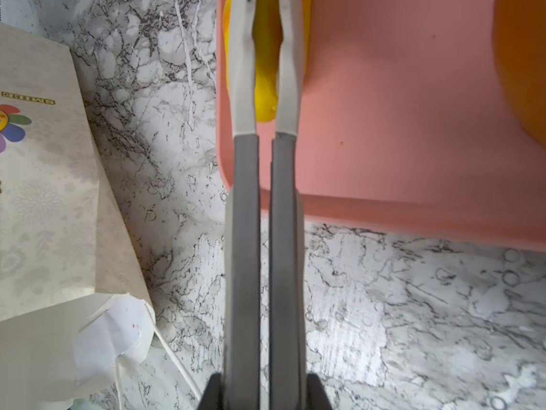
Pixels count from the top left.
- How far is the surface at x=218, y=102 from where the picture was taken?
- 18.4 cm.
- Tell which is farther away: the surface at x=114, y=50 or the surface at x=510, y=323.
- The surface at x=114, y=50.
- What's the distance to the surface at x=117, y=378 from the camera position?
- 29.0 cm.
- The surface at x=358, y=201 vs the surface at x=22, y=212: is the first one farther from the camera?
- Nope.
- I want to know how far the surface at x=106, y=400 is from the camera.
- 32.3 cm.
